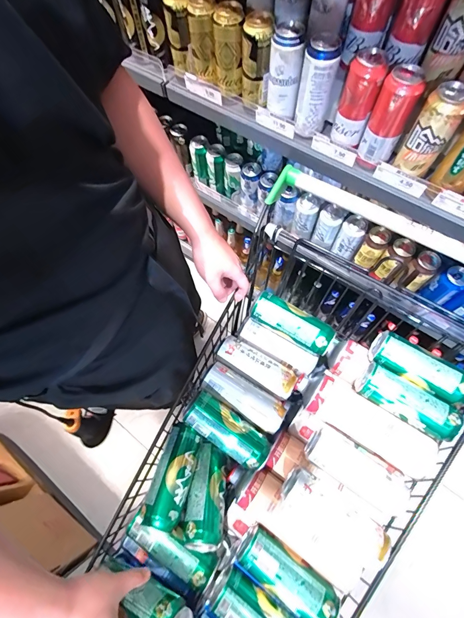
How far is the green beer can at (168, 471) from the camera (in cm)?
53.3
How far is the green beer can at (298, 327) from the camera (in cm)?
61.0
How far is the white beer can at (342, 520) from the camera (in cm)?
50.1
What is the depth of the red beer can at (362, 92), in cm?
59.2
